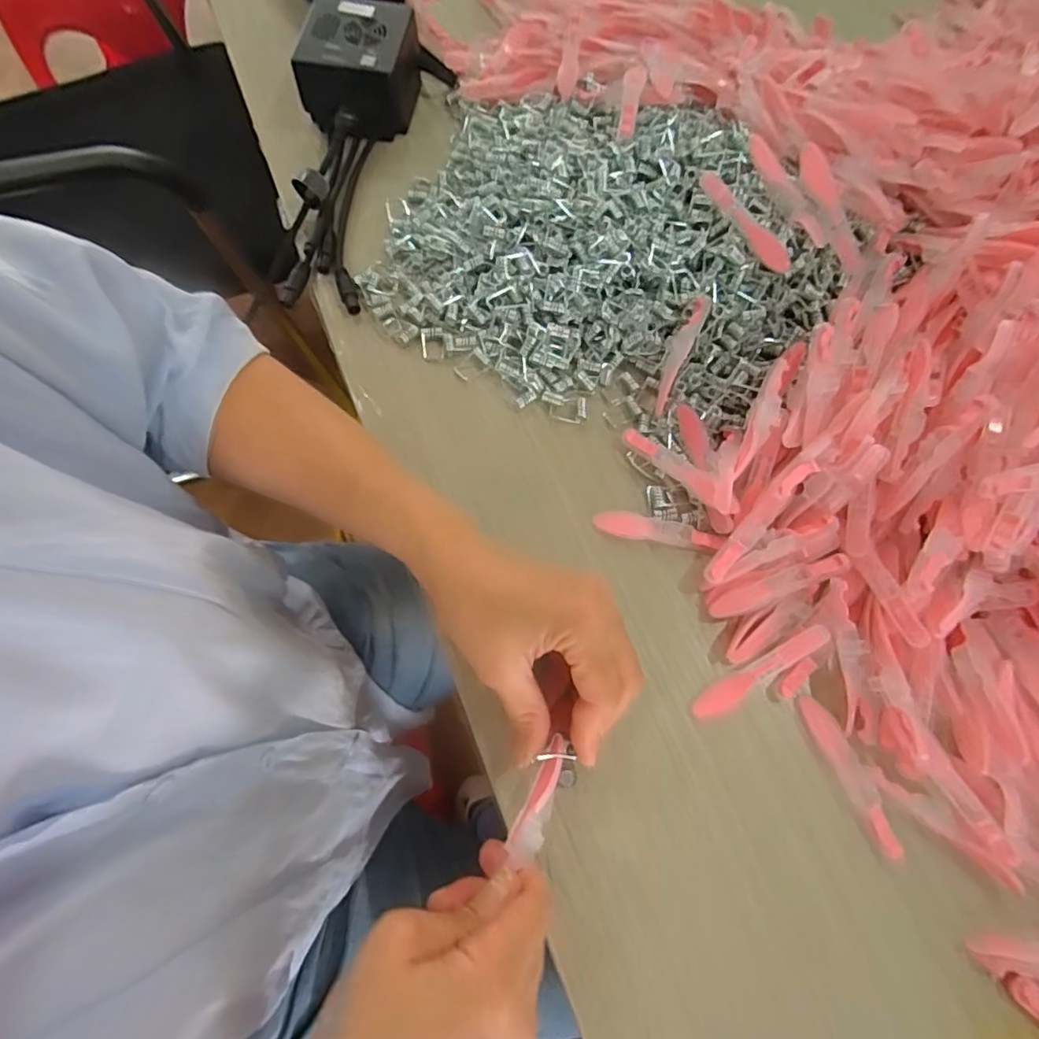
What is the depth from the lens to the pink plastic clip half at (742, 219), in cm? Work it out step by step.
Edges: (700, 176), (787, 270)
Real size across the view ≈ 8.0 cm
Size in pixels = √((787 - 700)² + (270 - 176)²) = 128 px
Focal length ≈ 560 px
Distance = focal length · real size / size in pixels = 560 · 8.0 / 128 = 35.0 cm
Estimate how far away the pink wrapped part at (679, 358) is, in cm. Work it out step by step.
Edges: (708, 297), (655, 413)
Real size across the view ≈ 7.9 cm
Size in pixels = √((708 - 655)² + (413 - 297)²) = 128 px
Distance = focal length · real size / size in pixels = 560 · 7.9 / 128 = 34.6 cm
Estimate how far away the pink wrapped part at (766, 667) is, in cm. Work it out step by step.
Edges: (694, 716), (826, 628)
Real size across the view ≈ 8.2 cm
Size in pixels = √((826 - 694)² + (716 - 628)²) = 159 px
Distance = focal length · real size / size in pixels = 560 · 8.2 / 159 = 28.9 cm
